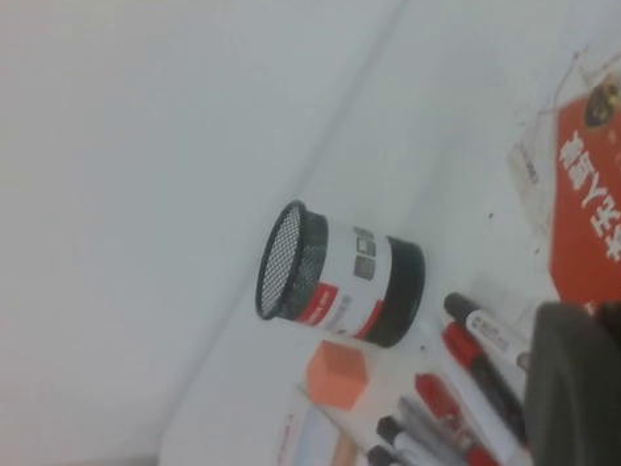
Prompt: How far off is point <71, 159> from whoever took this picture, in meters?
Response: Around 0.909 m.

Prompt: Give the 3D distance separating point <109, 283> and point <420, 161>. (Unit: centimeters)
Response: They're about 55.4 cm apart.

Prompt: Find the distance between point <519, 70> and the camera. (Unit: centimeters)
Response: Somewhere near 54.5 cm.

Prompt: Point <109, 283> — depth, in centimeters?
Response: Point <109, 283> sits about 105.9 cm away.

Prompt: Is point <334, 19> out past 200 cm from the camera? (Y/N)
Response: N

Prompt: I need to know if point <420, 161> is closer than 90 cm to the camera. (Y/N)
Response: Y

